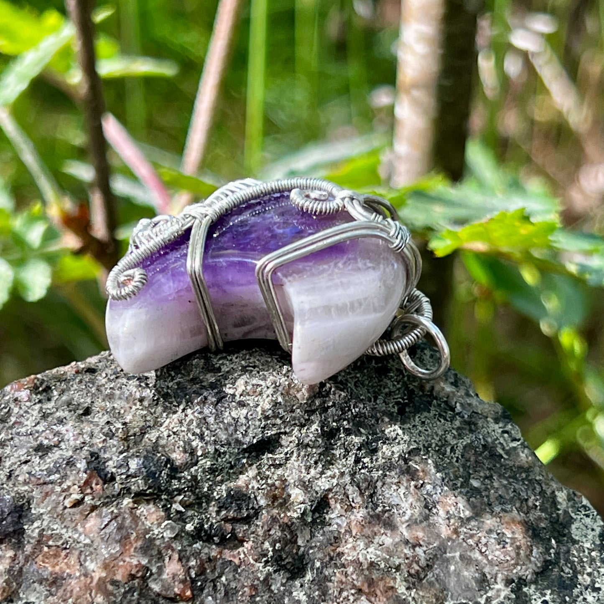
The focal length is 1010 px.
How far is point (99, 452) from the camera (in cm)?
9.4
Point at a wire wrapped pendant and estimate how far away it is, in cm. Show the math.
Position in the image: (273, 279)
Endpoints: (108, 282), (418, 277)
Size in pixels = sqrt((418 - 108)**2 + (282 - 277)**2) = 310 px
Physical size ~ 3.1 cm
Depth = focal length * physical size / size in pixels = 1010 * 3.1 / 310 = 10.1 cm
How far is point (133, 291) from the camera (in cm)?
9.9
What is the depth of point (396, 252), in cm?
10.1
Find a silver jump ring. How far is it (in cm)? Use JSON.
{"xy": [437, 340], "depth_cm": 10.2}
